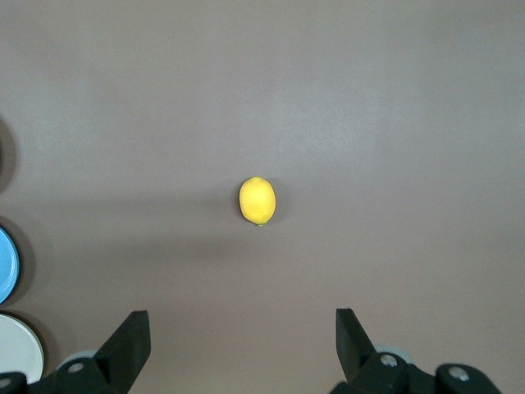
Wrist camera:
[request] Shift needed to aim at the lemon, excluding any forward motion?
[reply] right: 0.1 centimetres, up: 1.9 centimetres
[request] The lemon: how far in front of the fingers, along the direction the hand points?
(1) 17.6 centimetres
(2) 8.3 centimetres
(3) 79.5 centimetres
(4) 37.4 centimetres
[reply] 4
